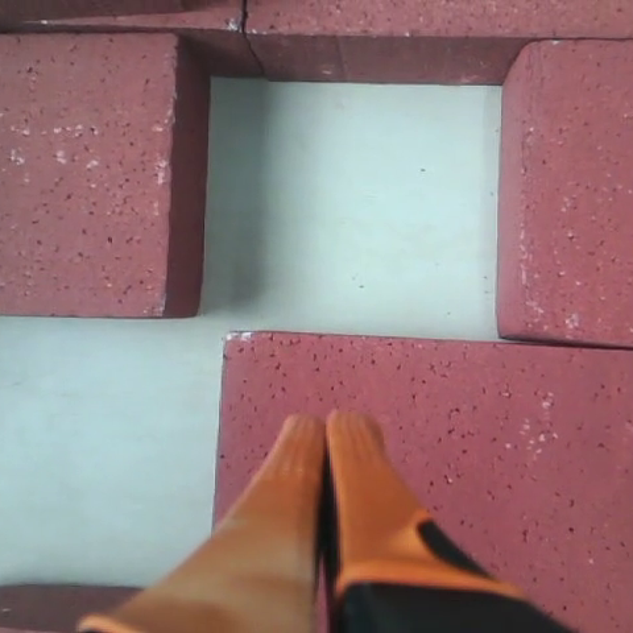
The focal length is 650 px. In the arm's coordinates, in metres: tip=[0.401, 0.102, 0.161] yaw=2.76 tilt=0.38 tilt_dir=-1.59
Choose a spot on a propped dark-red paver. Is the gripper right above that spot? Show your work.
Propped dark-red paver: pixel (590, 471)
Spot straight below the gripper: (370, 372)
Error right in the image ~ 0.081 m
Error up in the image ~ -0.033 m
Image right, in the arm's axes = (cos(yaw), sin(yaw)) = (cos(2.76), sin(2.76)) = (-0.928, 0.372)
Image up, in the arm's axes = (-sin(yaw), cos(yaw)) = (-0.372, -0.928)
Move = error right * image right + error up * image up = 0.081 * (-0.928, 0.372) + (-0.033) * (-0.372, -0.928) = (-0.063, 0.061) m
New position = tip + move = (0.401, 0.102) + (-0.063, 0.061) = (0.338, 0.163) m
Distance to move = sqrt((-0.063)**2 + 0.061**2) = 0.088 m
Lined up (within 0.02 m)? 0.088 >= 0.02, so no
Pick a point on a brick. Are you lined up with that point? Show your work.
Brick: pixel (53, 139)
Spot straight below the gripper: (370, 372)
Error right in the image ~ -0.135 m
Error up in the image ~ 0.091 m
Image right, in the arm's axes = (cos(yaw), sin(yaw)) = (cos(2.76), sin(2.76)) = (-0.928, 0.372)
Image up, in the arm's axes = (-sin(yaw), cos(yaw)) = (-0.372, -0.928)
Move = error right * image right + error up * image up = -0.135 * (-0.928, 0.372) + 0.091 * (-0.372, -0.928) = (0.091, -0.135) m
New position = tip + move = (0.401, 0.102) + (0.091, -0.135) = (0.492, -0.033) m
Distance to move = sqrt(0.091**2 + (-0.135)**2) = 0.163 m
Lined up (within 0.02 m)? 0.163 >= 0.02, so no
